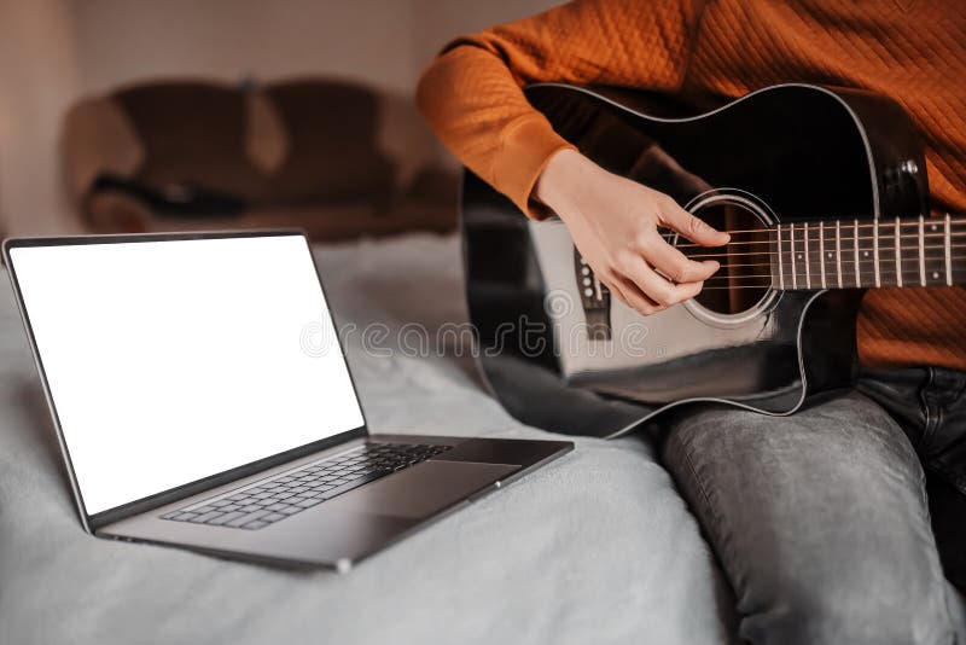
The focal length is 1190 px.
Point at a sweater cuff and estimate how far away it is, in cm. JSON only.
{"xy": [525, 161], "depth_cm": 107.8}
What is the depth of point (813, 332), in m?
0.983
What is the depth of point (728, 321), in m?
1.013
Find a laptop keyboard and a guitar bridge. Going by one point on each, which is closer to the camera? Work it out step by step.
Laptop keyboard: pixel (303, 487), depth ≈ 91.0 cm
Guitar bridge: pixel (593, 300), depth ≈ 110.2 cm
Depths: 91.0 < 110.2
Answer: laptop keyboard
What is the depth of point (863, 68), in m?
1.012
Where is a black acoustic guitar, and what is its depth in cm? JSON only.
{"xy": [767, 286], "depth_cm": 98.5}
